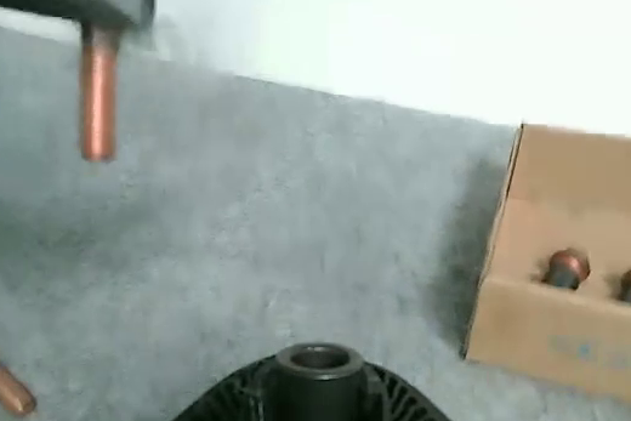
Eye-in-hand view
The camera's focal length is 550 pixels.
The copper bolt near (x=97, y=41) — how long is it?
33 millimeters
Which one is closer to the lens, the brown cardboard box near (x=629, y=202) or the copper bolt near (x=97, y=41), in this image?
the copper bolt
